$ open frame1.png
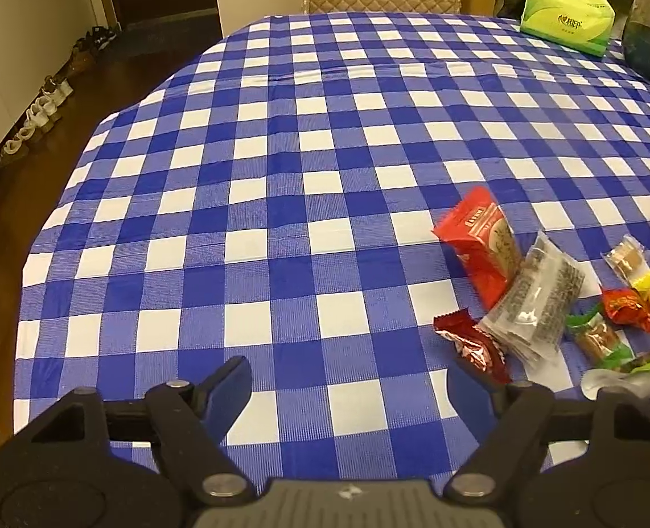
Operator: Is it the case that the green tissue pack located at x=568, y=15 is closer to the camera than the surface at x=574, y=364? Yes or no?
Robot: No.
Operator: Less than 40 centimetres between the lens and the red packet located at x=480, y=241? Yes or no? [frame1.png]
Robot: Yes.
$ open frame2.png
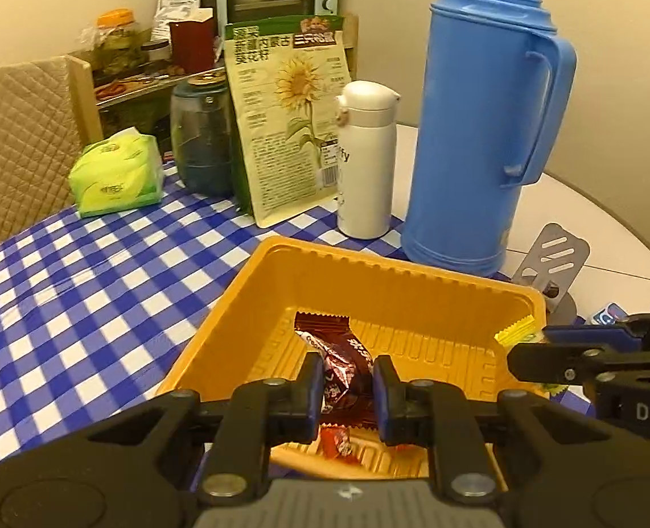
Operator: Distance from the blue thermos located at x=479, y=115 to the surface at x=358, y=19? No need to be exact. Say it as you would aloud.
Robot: One hundred fifteen centimetres.
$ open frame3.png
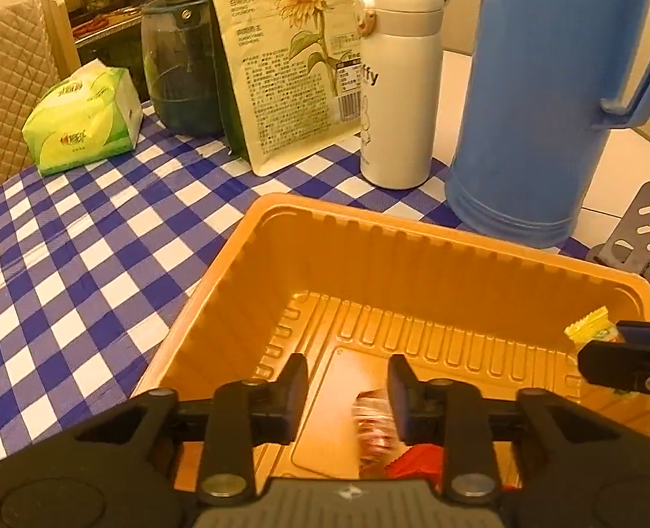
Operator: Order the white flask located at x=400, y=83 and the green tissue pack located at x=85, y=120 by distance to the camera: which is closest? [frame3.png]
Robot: The white flask.
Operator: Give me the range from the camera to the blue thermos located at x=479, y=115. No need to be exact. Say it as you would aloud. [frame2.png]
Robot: Thirty-six centimetres.
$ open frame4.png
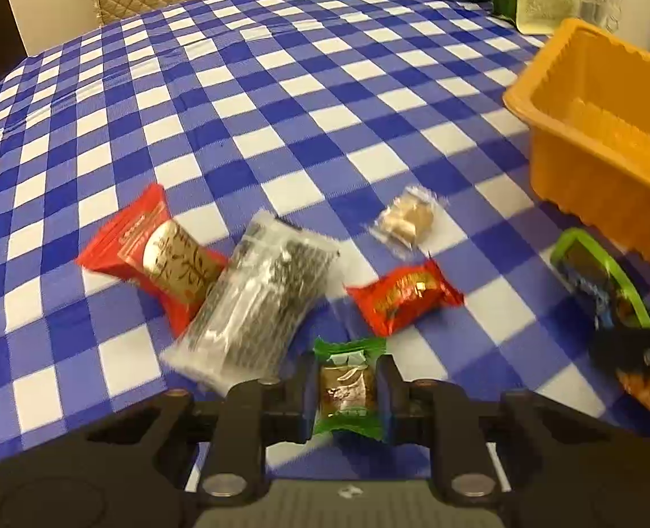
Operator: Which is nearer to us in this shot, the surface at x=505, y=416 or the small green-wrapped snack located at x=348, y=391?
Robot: The surface at x=505, y=416.
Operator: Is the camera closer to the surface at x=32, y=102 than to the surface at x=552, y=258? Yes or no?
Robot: No.
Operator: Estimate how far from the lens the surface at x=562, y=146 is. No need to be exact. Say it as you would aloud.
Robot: Nineteen centimetres.
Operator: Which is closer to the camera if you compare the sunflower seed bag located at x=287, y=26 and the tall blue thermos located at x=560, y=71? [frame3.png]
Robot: The tall blue thermos.
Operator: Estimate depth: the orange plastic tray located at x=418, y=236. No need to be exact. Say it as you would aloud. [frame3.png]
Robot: Twenty-six centimetres.
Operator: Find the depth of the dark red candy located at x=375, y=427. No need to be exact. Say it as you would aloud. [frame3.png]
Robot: Twenty-three centimetres.
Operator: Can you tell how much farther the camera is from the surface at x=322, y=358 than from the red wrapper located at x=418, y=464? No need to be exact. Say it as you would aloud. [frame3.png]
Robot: Seven centimetres.
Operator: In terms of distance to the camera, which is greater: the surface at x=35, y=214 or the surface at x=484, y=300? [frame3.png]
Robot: The surface at x=35, y=214.
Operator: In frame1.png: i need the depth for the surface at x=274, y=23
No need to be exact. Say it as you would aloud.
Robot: Fifty-two centimetres.
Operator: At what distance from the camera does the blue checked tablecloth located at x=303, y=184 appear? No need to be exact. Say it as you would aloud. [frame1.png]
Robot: Thirty-one centimetres.
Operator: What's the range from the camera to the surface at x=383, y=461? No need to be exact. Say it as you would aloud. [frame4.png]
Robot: Fifteen centimetres.
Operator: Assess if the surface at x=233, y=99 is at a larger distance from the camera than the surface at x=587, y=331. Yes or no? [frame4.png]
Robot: Yes.
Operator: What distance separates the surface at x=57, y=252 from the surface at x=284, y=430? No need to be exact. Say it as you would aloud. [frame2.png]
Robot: Fifty-six centimetres.
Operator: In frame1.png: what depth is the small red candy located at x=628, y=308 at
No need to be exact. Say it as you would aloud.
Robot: Twenty-one centimetres.
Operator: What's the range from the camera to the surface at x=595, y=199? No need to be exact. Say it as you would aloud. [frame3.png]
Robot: Thirty-eight centimetres.
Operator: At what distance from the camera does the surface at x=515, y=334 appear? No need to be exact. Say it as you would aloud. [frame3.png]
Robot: Twenty-seven centimetres.
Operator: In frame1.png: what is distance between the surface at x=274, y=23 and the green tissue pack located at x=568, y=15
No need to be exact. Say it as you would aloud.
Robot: Forty-two centimetres.
